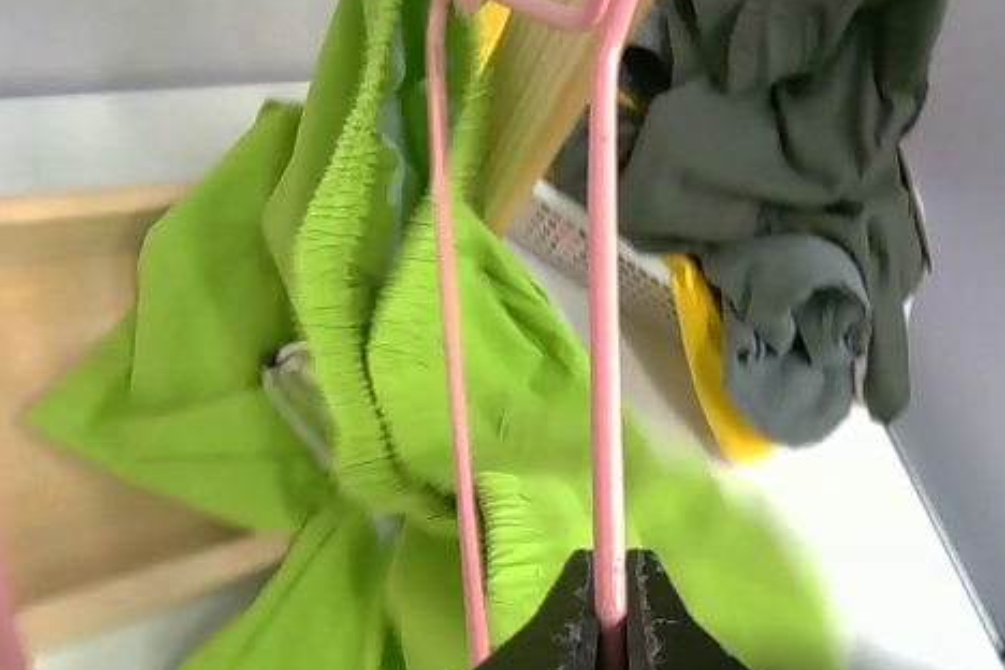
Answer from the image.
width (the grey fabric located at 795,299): 99 mm.
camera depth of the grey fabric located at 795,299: 536 mm.
